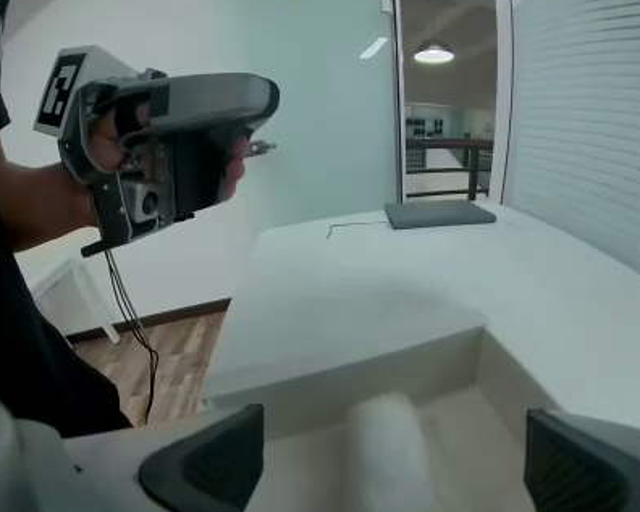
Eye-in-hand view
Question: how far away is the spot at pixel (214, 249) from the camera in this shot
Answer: 153.1 cm, roughly.

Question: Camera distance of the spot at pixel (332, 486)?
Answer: 11.4 cm from the camera.

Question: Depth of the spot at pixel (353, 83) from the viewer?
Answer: Depth: 114.6 cm.

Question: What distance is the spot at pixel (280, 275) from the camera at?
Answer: About 34.6 cm.

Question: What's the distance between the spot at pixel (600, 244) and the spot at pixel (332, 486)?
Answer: About 55.0 cm, straight-line.

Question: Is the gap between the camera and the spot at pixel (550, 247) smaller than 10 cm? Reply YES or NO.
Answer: NO.

